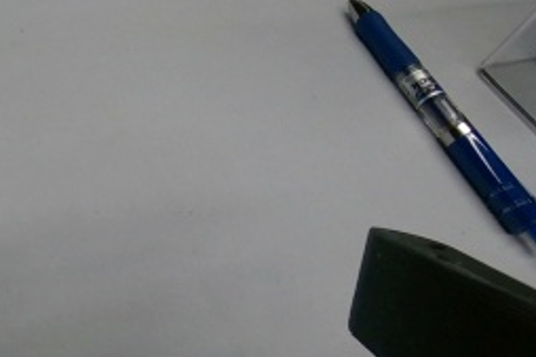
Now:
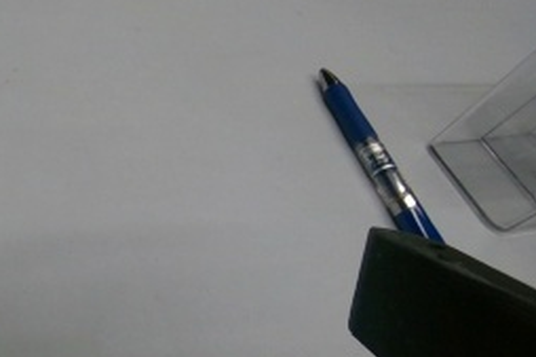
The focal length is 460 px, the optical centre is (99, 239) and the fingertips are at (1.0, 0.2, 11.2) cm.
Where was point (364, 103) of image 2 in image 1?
[402, 29]
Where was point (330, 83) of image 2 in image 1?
[361, 13]
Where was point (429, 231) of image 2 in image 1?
[490, 158]
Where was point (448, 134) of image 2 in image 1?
[499, 54]
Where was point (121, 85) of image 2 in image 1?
[135, 37]
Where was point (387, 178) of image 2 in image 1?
[435, 106]
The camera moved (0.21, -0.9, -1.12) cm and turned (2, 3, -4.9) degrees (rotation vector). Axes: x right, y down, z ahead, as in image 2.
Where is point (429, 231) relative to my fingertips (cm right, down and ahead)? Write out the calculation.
In image 1: (490, 158)
Lens distortion: small
Corrected for the turn = (490, 158) rotated by (-2, -3, 4.9) degrees = (453, 209)
Parallax in x = 453 - 429 = 24 px
Pixels from centre = 453 - 99 = 354 px
Depth = (focal length · move right - pixels from centre · move ahead) / parallax = (460 · 0.21 - 354 · (-1.12)) / 24 = (96.6 - (-396.48)) / 24 = 493.08 / 24 = 20.5 cm
Right of the camera ≈ 14.9 cm
Down from the camera ≈ -0.3 cm
Offset = (right, down, depth) - fingertips = (14.9, -0.3, 20.5) - (1.0, 0.2, 11.2) = (13.9, -0.5, 9.3) cm
Between the fingers? no
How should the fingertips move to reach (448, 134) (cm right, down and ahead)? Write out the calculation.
In image 1: (499, 54)
Lens distortion: small
Corrected for the turn = (499, 54) rotated by (-2, -3, 4.9) degrees = (467, 112)
Parallax in y = 112 - 134 = -22 px
Pixels from centre = 112 - 239 = -127 px
Depth = (focal length · move down - pixels from centre · move ahead) / parallax = (460 · (-0.9) - (-127) · (-1.12)) / (-22) = (-414 - 142.24) / (-22) = -556.24 / (-22) = 25.3 cm
Right of the camera ≈ 19.4 cm
Down from the camera ≈ -5.8 cm
Offset = (right, down, depth) - fingertips = (19.4, -5.8, 25.3) - (1.0, 0.2, 11.2) = (18.4, -6.0, 14.1) cm
Between the fingers? no
